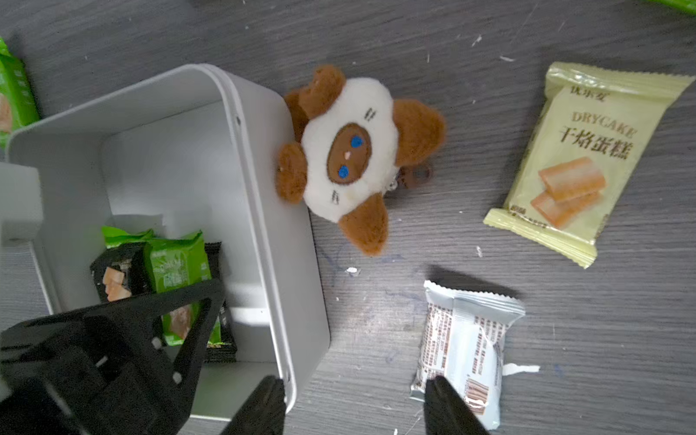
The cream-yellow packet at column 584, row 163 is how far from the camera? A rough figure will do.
Its depth is about 133 millimetres.
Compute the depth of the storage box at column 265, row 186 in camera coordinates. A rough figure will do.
About 154 millimetres from the camera.
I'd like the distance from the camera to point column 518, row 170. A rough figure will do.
That's 149 millimetres.
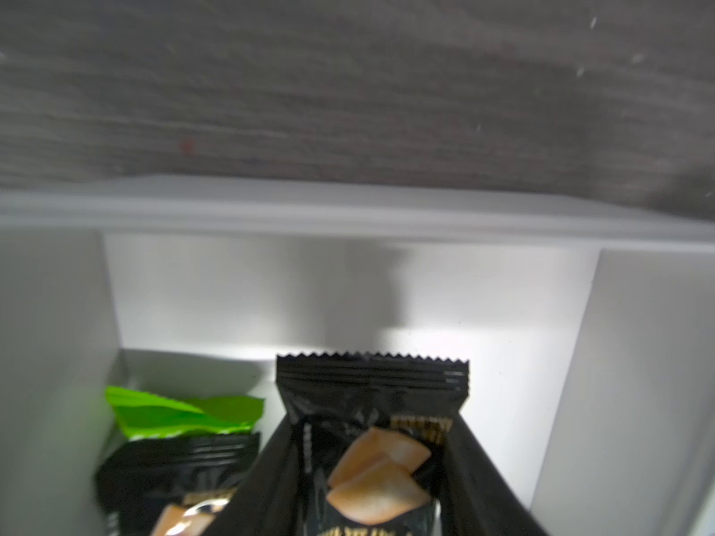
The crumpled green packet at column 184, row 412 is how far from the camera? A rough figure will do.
Its depth is about 106 millimetres.
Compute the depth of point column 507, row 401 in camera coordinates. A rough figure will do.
About 137 millimetres from the camera.
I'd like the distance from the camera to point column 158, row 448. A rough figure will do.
That's 101 millimetres.
